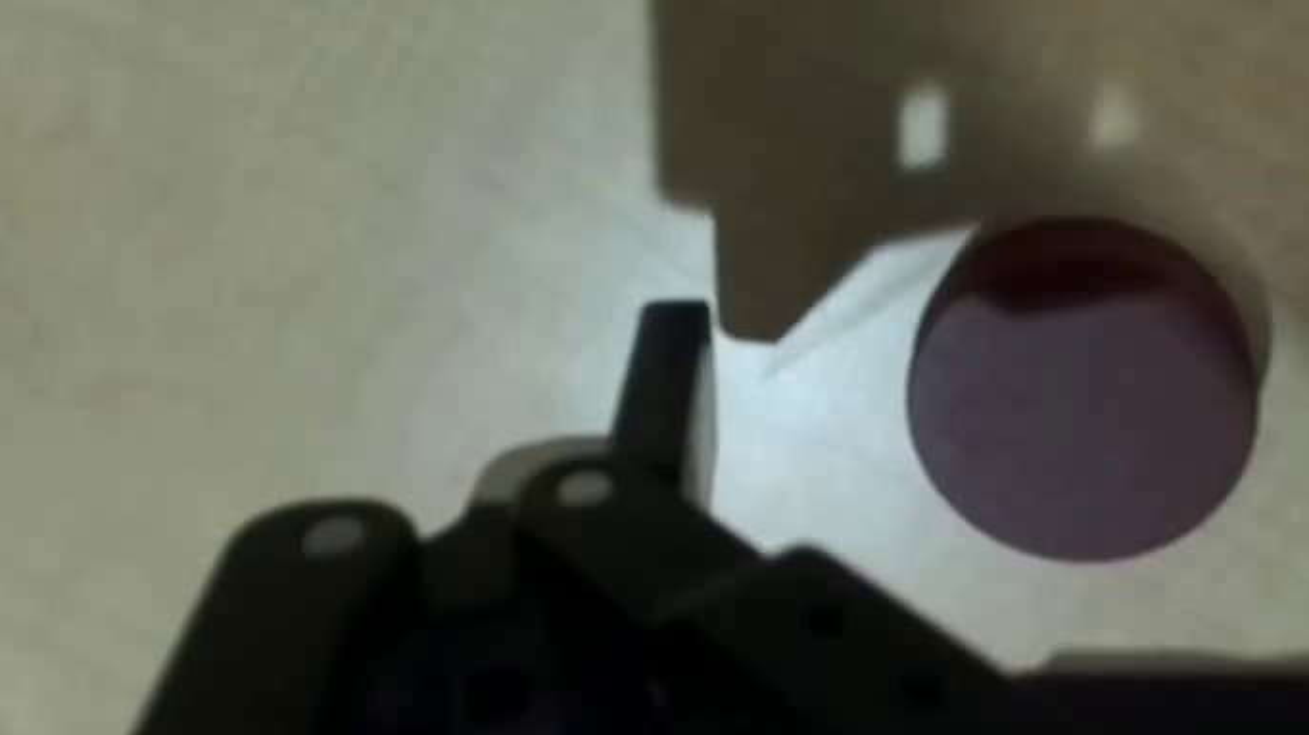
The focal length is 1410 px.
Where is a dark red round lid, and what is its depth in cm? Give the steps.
Location: (1087, 380)
Endpoints: (908, 390), (1258, 390)
Size in pixels = 1258 - 908 = 350 px
Real size: about 4.0 cm
Distance = focal length * real size / size in pixels = 1410 * 4.0 / 350 = 16.1 cm
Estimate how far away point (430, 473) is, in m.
0.190
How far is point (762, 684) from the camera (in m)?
0.086
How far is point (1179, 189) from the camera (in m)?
0.162
